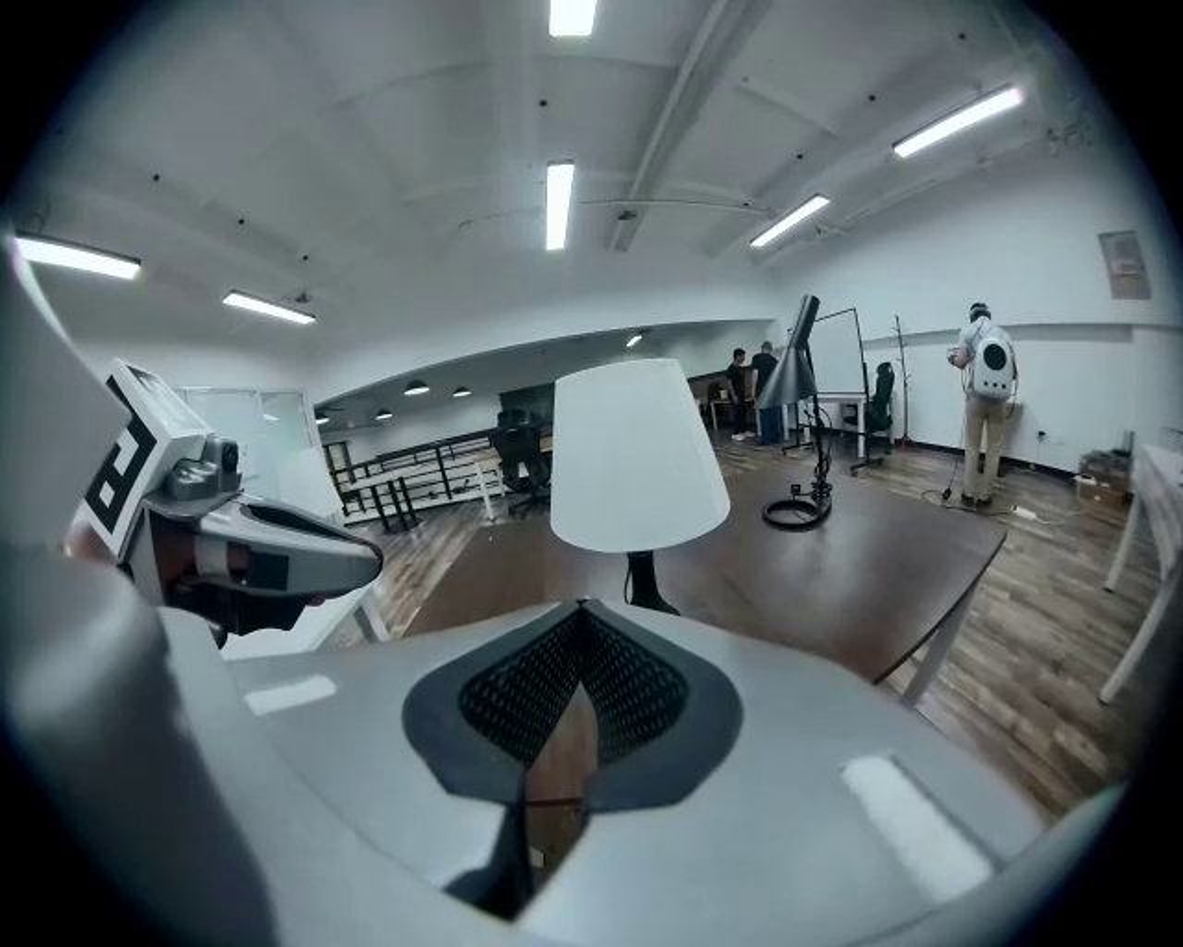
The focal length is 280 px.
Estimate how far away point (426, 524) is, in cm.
328.8
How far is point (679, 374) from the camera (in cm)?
26.2
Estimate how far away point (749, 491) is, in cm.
77.4
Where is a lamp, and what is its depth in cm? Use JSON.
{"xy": [638, 452], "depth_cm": 24.9}
